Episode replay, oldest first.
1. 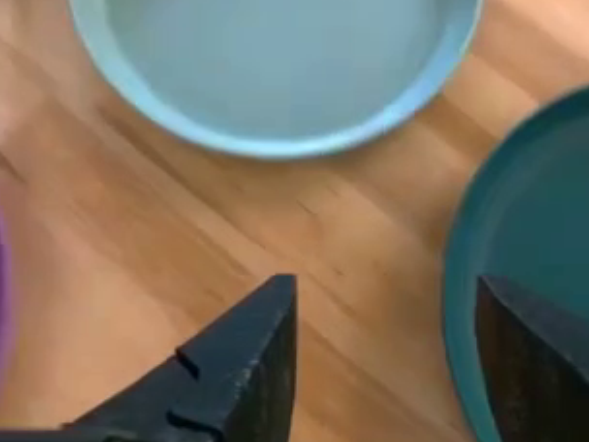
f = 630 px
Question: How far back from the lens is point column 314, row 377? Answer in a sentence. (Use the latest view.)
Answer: Looking through the camera, point column 314, row 377 is about 26.7 centimetres away.

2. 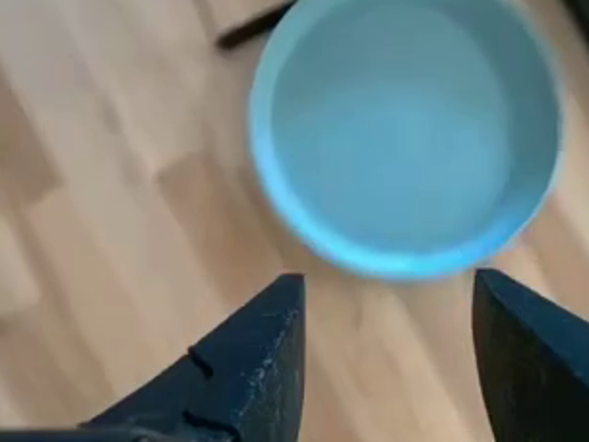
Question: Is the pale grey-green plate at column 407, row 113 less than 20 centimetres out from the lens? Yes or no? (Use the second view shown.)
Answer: no

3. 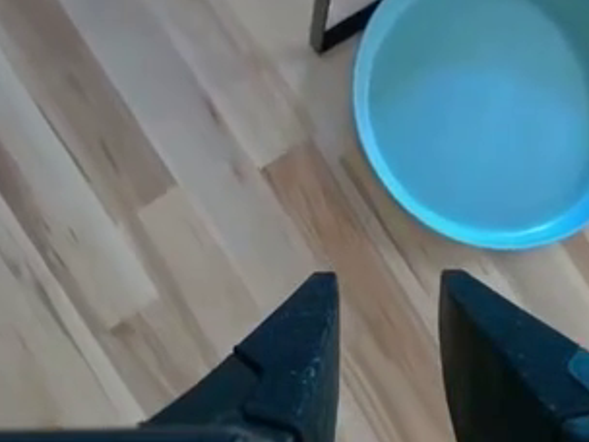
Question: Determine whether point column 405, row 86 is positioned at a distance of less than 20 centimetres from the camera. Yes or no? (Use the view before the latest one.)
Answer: no

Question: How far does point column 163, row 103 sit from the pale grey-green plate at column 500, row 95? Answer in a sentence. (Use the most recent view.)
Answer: The distance separating the pale grey-green plate at column 500, row 95 and point column 163, row 103 is roughly 21.0 centimetres.

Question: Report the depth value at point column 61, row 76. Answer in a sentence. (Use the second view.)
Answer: The z-distance from the camera to point column 61, row 76 is 37.5 centimetres.

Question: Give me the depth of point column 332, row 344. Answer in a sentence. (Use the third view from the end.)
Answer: The z-distance from the camera to point column 332, row 344 is 26.9 centimetres.

